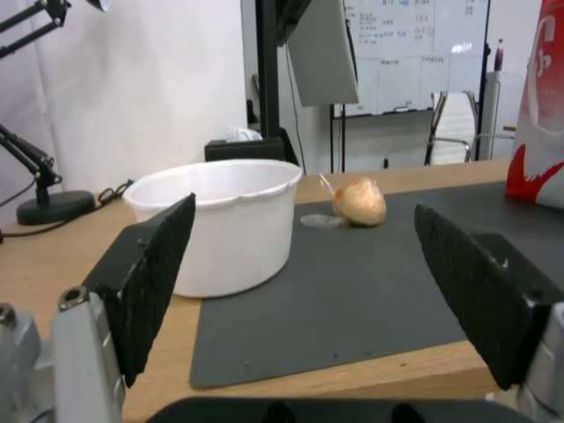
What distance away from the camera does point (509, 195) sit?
58.5cm

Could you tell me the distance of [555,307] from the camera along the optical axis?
6.7 centimetres

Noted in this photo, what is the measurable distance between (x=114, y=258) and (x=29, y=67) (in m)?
0.892

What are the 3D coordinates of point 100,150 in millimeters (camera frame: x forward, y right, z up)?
(796, -505, 131)

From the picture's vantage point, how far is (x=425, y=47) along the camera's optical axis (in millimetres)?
2801

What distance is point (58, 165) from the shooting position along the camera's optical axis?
2.596ft

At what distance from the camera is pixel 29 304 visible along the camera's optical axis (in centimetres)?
34.6

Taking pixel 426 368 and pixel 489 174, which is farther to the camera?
pixel 489 174

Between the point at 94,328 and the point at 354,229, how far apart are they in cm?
44.8

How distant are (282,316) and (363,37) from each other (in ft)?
9.376

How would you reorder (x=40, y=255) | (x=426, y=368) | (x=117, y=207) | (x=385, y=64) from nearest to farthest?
(x=426, y=368) → (x=40, y=255) → (x=117, y=207) → (x=385, y=64)

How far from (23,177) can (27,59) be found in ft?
0.759

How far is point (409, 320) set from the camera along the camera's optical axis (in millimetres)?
284

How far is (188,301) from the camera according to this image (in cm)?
33.5

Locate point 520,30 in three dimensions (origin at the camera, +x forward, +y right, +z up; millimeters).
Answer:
(2921, 2477, 1406)

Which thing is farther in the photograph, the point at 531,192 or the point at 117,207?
the point at 117,207

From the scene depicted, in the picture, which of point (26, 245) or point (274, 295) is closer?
point (274, 295)

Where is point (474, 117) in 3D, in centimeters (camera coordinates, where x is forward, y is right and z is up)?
(254.1, 174.7, 63.7)

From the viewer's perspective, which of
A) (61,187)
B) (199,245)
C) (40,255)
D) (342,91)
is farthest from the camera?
(342,91)

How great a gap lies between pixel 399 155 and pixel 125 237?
11.304 feet

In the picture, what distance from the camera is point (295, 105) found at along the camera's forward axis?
113.72 inches

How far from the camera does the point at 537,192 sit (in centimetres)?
51.7

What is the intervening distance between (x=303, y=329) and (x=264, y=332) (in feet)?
0.126
